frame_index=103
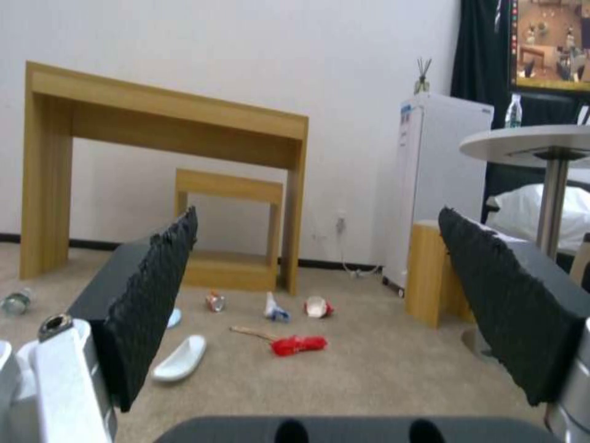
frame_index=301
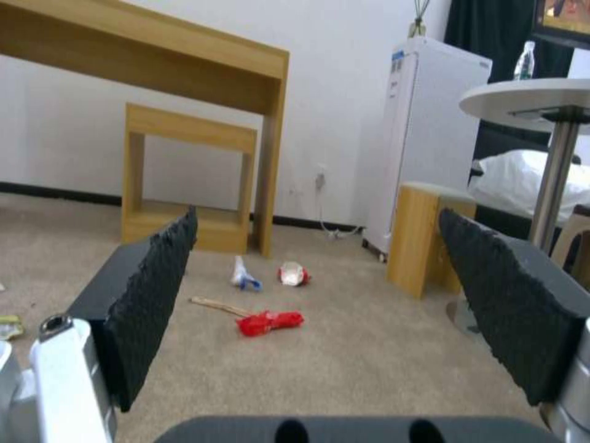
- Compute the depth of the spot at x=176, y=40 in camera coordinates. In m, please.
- Approx. 1.27 meters.
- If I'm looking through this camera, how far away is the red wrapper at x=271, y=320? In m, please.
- Approx. 0.95 meters.
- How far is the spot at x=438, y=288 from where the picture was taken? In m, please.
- Approx. 1.61 meters.
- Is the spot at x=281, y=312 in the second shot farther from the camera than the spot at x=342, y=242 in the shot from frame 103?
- No.
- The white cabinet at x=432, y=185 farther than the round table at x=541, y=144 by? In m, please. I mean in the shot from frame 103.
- Approx. 0.77 meters.
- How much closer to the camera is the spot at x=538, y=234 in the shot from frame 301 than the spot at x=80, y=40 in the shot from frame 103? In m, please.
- 0.80 meters.
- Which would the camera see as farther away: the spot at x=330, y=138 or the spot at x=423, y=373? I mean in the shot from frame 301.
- The spot at x=330, y=138.
